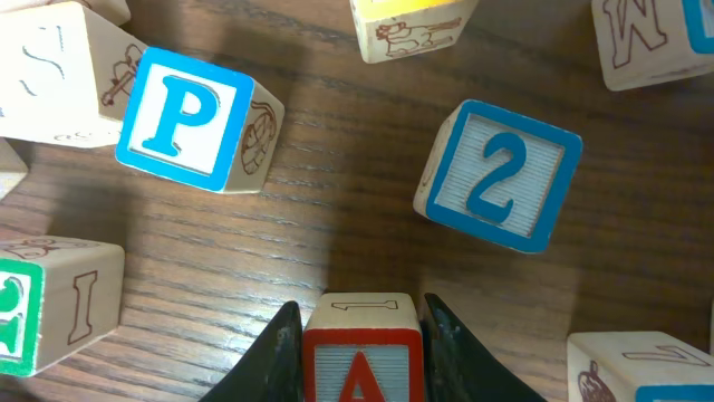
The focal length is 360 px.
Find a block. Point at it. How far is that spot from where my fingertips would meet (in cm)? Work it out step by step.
Where the fingertips would meet: pixel (352, 332), depth ≈ 9.5 cm
Block: pixel (504, 158), depth ≈ 8.4 cm
Forward = object depth − fingertip depth = 8.4 − 9.5 = -1.1 cm
Right of the fingertips ≈ 3.5 cm
Down from the fingertips ≈ -4.4 cm
Straight-line distance = √(forward² + right² + down²) = √((-1.1)² + 3.5² + (-4.4)²) = 5.7 cm
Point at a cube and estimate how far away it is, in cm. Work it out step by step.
Location: (204, 115)
Edges: (130, 103), (275, 147)
Size in pixels = √((275 − 130)² + (147 − 103)²) = 152 px
Actual size ≈ 4.0 cm
Depth = focal length × actual size / size in pixels = 360 × 4.0 / 152 = 9.5 cm
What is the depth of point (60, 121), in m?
0.091
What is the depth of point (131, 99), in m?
0.089
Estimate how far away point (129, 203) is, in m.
0.121
